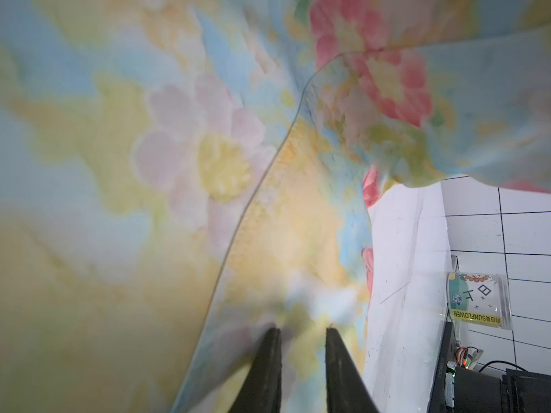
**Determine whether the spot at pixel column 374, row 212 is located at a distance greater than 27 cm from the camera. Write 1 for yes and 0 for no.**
0

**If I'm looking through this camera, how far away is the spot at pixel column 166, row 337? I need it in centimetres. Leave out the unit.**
7.1

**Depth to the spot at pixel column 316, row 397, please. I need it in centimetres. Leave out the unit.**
10.8

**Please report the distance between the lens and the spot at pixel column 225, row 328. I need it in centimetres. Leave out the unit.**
8.2

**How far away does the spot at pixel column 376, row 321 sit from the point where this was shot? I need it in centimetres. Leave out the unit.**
17.3

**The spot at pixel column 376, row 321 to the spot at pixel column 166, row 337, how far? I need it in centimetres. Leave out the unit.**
15.7

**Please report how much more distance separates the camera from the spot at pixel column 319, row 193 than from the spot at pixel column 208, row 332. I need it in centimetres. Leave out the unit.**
3.6

